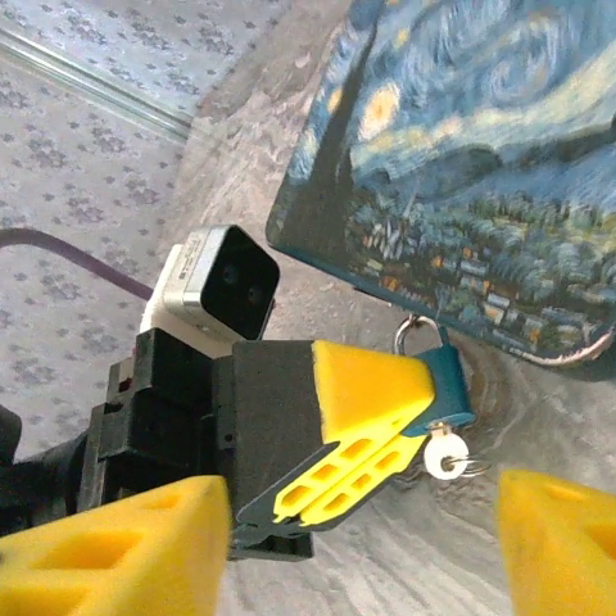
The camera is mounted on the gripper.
Q1. Would shoving the painted tin at (522, 167) rightward bring it closer to the middle of the picture?
A1. No.

Q2. Would the centre of the photo get closer to the painted tin at (522, 167) if the painted tin at (522, 167) were nudged slightly leftward?
A2. Yes.

Q3. For a person standing where the camera is and facing the same way, which hand, left or right, is farther from the padlock at (448, 385)?
A3. Left.

